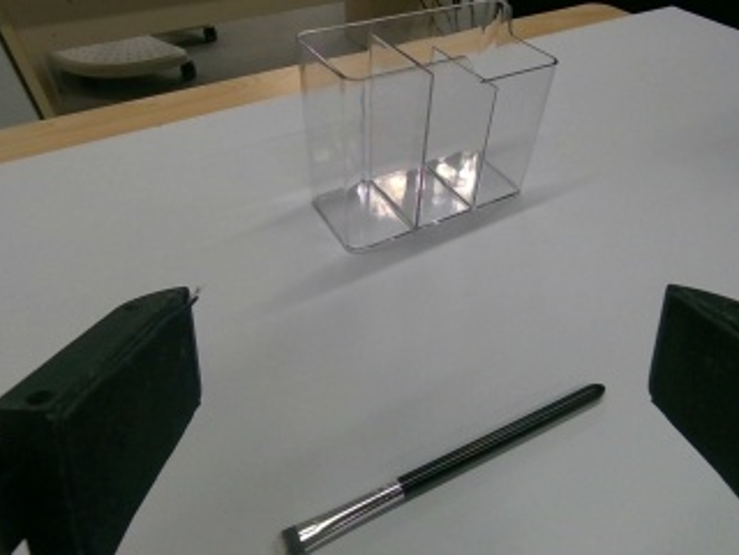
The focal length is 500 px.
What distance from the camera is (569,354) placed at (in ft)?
0.772

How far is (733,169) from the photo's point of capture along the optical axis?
13.71 inches

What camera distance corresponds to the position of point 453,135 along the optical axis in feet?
0.844

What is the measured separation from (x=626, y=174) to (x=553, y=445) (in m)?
0.221

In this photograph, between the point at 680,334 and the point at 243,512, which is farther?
the point at 243,512

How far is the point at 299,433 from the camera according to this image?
0.673 feet

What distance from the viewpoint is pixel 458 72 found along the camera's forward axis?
0.759 ft

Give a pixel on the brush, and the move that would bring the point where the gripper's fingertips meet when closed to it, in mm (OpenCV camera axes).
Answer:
(449, 463), offset (20, 66, 82)

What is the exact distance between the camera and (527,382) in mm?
224

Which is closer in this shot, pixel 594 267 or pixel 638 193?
pixel 594 267

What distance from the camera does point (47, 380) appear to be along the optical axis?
63 mm

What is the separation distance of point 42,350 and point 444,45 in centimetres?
26.3

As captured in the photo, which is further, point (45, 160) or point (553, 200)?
point (45, 160)

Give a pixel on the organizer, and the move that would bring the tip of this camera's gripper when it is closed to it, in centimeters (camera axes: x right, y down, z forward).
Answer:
(426, 128), offset (1.7, -7.9, 13.2)

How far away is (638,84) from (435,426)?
0.393 meters

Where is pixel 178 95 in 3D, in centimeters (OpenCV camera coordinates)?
(-17.2, -16.4, 45.1)

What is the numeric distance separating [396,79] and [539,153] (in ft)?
0.585

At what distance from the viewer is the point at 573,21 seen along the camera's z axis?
1.948 feet

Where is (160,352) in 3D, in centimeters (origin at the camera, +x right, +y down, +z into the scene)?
(-3.3, 1.2, 8.0)
